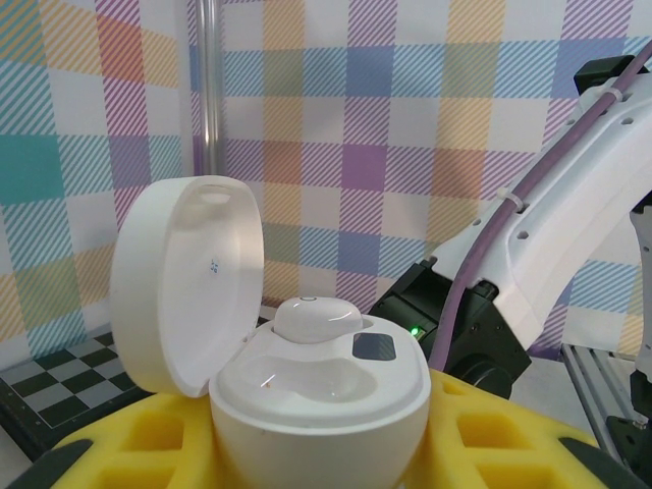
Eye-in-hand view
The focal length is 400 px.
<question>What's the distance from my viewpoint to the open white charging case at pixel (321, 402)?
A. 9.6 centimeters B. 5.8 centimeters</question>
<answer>B</answer>
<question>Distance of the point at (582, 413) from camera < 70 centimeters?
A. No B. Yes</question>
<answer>B</answer>
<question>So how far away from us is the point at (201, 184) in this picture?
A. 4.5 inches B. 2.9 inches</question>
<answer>B</answer>
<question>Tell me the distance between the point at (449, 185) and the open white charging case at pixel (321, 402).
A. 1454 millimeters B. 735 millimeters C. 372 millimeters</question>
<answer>B</answer>
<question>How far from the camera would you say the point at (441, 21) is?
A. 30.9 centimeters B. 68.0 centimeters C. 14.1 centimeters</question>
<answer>B</answer>
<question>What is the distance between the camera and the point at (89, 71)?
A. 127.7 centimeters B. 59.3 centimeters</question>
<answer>B</answer>
